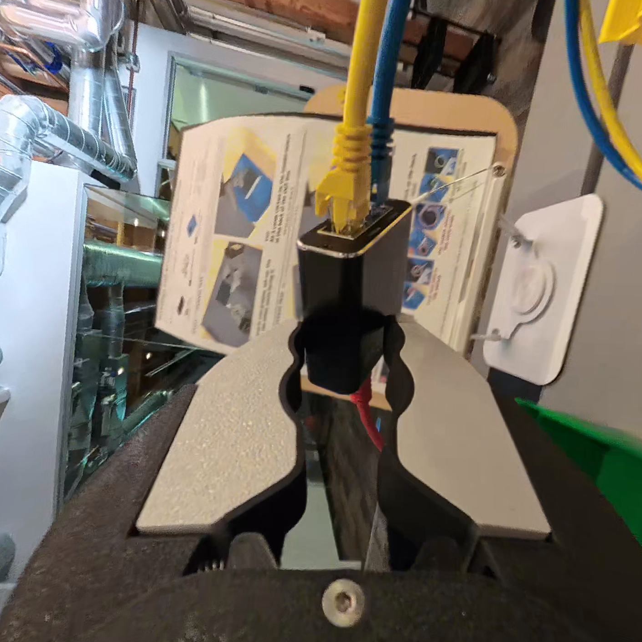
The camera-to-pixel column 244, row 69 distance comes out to 149.8 inches.
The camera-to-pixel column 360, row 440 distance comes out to 151.9 inches.
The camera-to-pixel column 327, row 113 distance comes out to 16.7 inches.
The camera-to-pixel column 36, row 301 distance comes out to 101.3 inches.
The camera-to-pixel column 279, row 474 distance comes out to 2.7 inches.
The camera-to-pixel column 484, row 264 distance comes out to 14.4 inches.
